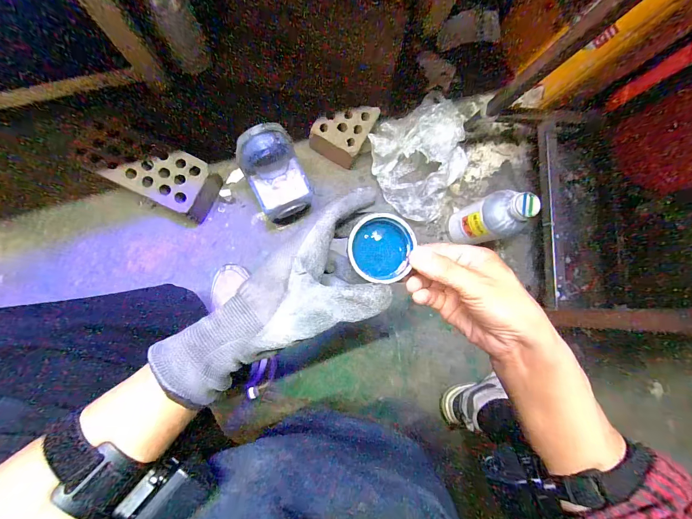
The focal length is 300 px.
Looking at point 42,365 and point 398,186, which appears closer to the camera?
point 42,365

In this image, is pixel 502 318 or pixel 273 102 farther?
pixel 273 102

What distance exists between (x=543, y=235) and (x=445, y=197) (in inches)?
8.53

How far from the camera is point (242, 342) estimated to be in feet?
0.69

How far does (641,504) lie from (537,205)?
40.8 centimetres

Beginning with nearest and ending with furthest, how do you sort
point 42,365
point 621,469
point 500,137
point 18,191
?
point 621,469
point 42,365
point 18,191
point 500,137

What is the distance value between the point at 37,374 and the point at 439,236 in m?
0.69

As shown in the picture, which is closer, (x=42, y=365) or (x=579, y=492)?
(x=579, y=492)

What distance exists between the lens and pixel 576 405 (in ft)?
0.73

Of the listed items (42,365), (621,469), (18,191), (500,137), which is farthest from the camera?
(500,137)

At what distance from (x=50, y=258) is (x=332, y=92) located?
70.8cm

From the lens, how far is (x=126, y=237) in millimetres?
618

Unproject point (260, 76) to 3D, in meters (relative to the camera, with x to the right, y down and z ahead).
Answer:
(-0.195, -0.416, 0.678)

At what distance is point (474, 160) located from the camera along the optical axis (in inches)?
28.38

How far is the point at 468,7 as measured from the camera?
0.63 meters

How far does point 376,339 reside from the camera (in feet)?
2.17

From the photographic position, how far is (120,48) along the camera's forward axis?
491mm

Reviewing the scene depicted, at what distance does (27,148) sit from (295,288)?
0.71 metres

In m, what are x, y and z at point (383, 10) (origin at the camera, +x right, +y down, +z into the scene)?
(0.082, -0.542, 0.651)

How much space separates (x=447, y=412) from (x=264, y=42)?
888mm

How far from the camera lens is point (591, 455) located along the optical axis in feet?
0.73

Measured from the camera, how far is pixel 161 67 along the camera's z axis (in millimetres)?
553

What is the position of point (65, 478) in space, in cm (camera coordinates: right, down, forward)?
(-16.6, 12.9, 17.7)
